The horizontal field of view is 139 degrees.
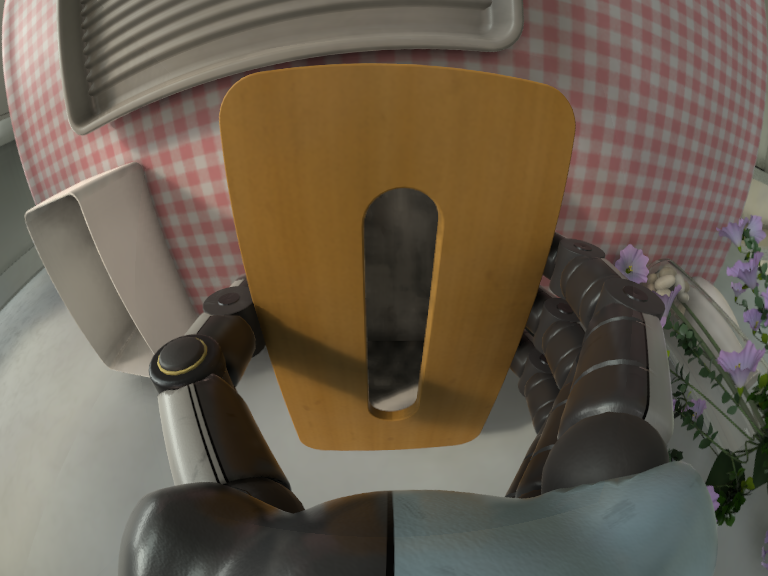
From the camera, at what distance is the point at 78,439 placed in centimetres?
23.4

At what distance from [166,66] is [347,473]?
0.393 m

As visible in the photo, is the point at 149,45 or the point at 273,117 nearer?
the point at 273,117

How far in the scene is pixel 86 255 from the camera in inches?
10.22

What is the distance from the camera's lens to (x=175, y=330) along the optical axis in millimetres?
301

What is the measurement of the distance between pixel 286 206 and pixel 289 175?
1.1cm

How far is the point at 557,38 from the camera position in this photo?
0.170m

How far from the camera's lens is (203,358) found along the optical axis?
0.092m

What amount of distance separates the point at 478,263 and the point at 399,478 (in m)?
0.208

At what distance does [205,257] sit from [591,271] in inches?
13.23

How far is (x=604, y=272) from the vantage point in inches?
3.61

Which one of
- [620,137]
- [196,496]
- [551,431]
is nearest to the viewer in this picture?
[196,496]

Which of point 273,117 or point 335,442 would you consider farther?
point 335,442

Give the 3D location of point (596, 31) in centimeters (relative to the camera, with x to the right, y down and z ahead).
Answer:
(17.7, -21.3, 15.9)

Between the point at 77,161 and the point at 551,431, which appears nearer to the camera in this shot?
the point at 551,431

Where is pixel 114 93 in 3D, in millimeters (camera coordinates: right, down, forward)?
(-262, -189, 186)

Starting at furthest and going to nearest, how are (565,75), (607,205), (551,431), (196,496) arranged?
(607,205) → (565,75) → (551,431) → (196,496)

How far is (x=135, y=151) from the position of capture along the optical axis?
0.747 ft

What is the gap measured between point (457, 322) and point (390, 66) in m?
0.107

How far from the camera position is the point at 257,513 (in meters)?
0.037

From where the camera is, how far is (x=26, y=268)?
92.4cm

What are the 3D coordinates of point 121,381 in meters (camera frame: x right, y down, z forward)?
(-0.363, 0.129, 0.319)

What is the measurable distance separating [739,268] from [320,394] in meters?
0.385
